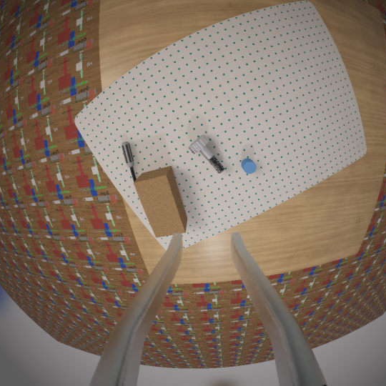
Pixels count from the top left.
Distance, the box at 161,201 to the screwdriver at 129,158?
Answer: approximately 109 mm
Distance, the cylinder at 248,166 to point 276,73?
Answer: approximately 194 mm
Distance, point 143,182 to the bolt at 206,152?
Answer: approximately 124 mm
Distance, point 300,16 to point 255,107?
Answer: approximately 245 mm
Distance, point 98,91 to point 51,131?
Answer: approximately 435 mm
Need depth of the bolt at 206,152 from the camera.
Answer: approximately 331 mm
